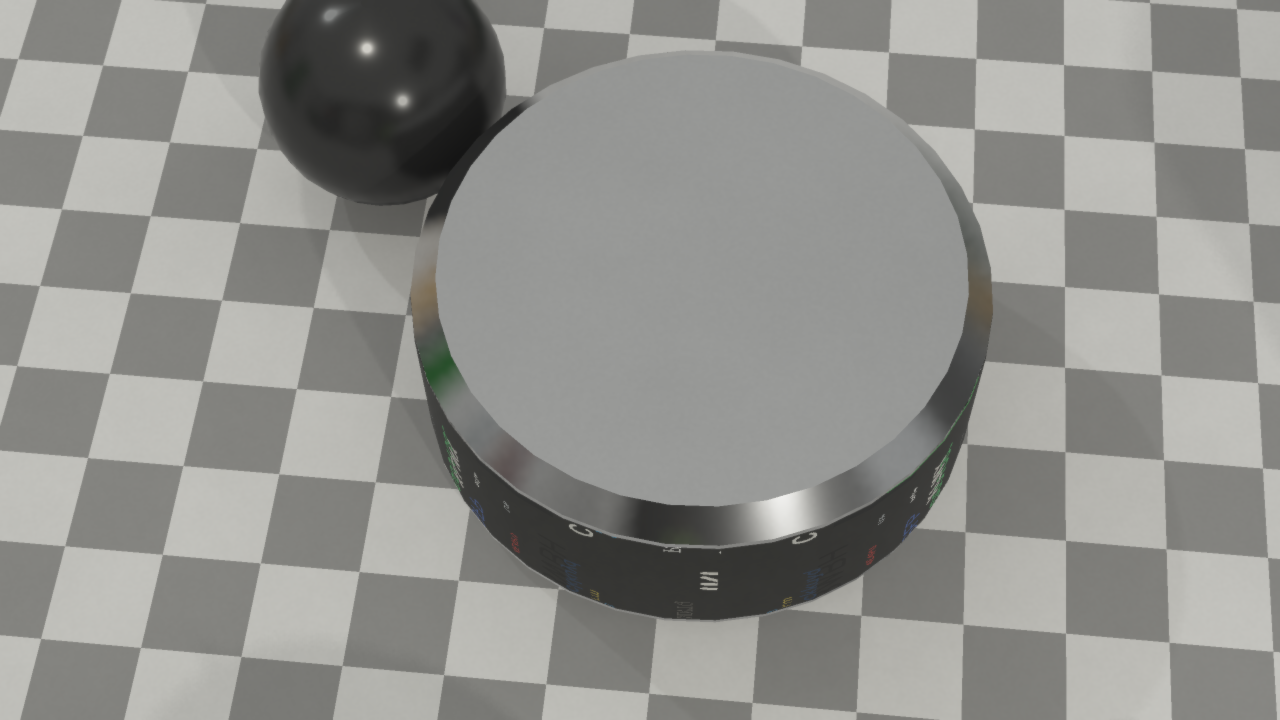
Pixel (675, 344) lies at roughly 29.1 centimeters from the camera.
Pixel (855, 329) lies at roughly 29.2 centimeters from the camera.
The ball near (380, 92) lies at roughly 31.4 centimeters from the camera.
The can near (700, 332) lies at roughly 29.2 centimeters from the camera.
